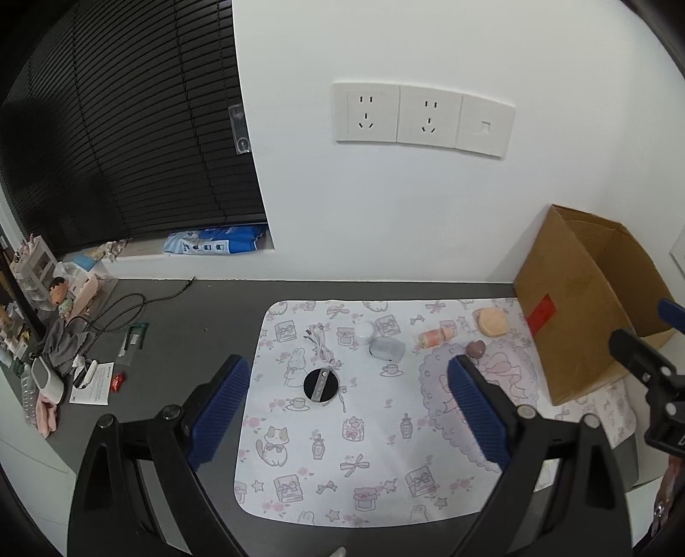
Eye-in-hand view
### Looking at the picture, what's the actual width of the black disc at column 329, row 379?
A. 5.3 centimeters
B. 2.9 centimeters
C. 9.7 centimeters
A

